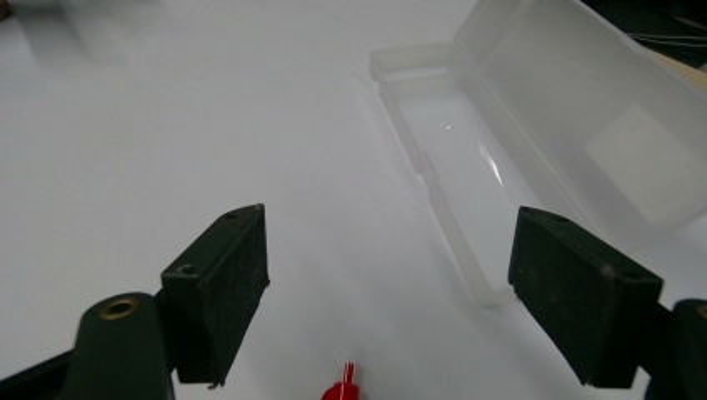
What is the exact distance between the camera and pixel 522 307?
0.185m

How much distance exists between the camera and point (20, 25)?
1.118 ft

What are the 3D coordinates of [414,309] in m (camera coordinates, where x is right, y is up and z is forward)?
(0.032, -0.055, 0.184)

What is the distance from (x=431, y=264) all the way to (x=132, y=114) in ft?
0.792

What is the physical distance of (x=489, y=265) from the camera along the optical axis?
0.199 m

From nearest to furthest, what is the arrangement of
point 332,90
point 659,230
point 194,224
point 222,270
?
point 222,270 → point 659,230 → point 194,224 → point 332,90

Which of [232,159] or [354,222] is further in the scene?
[232,159]

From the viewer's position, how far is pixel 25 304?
183 millimetres

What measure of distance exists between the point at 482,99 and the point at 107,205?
0.899 ft

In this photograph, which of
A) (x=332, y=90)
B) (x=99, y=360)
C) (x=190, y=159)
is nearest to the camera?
(x=99, y=360)

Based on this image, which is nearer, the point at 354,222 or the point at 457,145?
the point at 354,222

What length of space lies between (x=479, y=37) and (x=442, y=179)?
0.166 metres

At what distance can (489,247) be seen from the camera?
0.206m

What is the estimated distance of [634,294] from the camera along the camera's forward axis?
0.064 metres

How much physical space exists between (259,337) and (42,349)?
0.102 metres

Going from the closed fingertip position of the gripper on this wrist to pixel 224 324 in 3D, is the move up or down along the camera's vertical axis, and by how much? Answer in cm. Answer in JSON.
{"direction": "down", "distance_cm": 1.7}

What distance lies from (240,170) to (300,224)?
0.060 metres

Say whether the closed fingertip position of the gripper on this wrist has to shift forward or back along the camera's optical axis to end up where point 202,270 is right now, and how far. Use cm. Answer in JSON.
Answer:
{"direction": "back", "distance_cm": 4.6}

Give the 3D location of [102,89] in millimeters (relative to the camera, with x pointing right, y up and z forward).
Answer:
(-199, 90, 287)

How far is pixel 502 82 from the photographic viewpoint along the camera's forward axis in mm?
290

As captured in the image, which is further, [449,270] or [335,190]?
[335,190]

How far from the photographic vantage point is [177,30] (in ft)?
1.116

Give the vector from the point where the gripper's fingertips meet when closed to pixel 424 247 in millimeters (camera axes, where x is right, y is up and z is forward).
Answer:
(32, -18, 93)

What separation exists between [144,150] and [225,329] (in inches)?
8.59

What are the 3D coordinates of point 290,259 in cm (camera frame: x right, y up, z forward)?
(-3.4, -3.2, 20.0)

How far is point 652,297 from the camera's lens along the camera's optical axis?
6.4 centimetres

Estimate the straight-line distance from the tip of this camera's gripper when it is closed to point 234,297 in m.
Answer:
0.050
